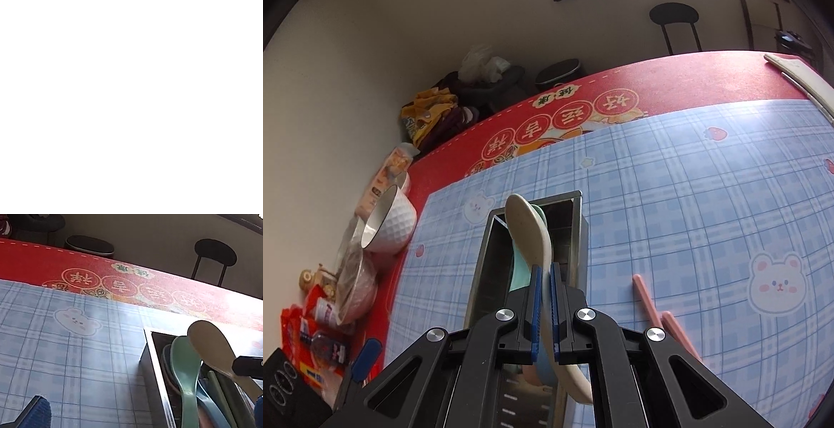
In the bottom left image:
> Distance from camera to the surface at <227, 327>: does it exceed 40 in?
No.
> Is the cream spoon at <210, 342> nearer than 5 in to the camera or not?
No.
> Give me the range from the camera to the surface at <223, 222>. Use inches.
~50.1 in.
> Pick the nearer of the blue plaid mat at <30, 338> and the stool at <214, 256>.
The blue plaid mat.
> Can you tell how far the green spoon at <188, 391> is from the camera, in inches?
~9.2 in.
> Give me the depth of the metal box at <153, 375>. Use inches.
~9.5 in.
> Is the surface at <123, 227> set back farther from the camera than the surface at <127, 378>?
Yes.
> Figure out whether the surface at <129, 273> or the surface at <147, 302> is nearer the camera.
The surface at <147, 302>.
